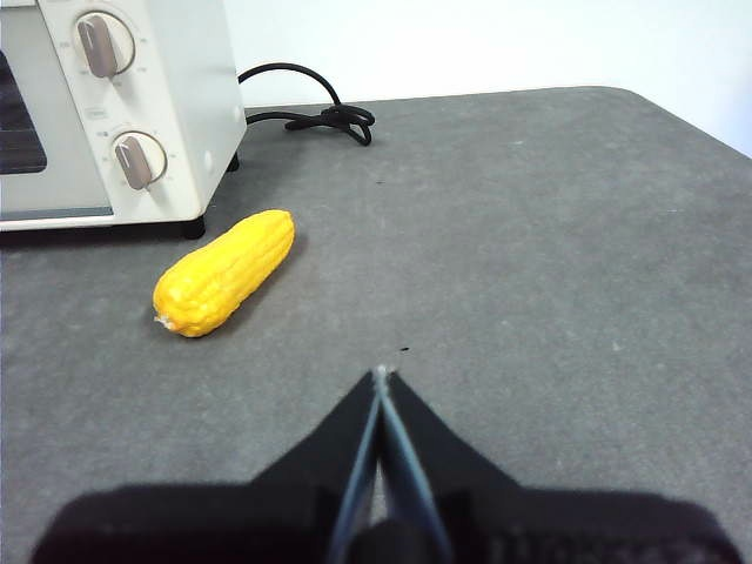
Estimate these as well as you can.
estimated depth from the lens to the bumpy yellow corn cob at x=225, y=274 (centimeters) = 32.6
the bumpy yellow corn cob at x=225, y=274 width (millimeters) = 43
